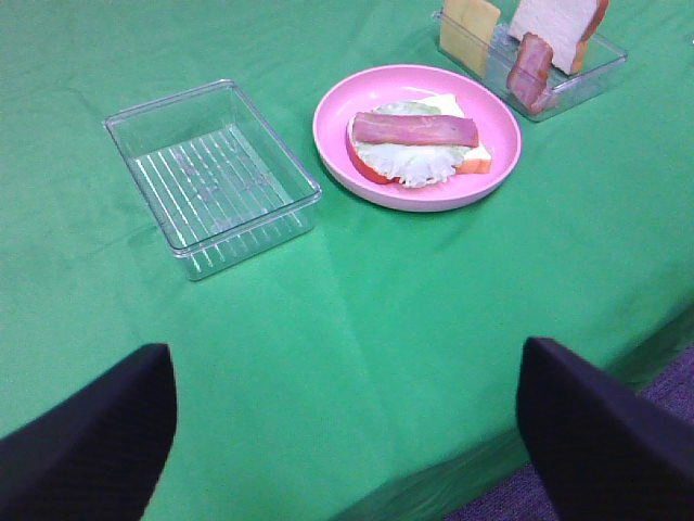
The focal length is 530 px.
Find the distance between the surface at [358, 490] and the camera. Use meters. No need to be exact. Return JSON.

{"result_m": 0.35}

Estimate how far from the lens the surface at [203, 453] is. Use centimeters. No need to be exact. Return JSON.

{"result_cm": 36}

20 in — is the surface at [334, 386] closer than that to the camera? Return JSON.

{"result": true}

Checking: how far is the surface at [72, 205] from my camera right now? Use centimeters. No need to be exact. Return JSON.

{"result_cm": 50}

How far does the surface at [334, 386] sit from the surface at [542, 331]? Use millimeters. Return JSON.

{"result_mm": 175}

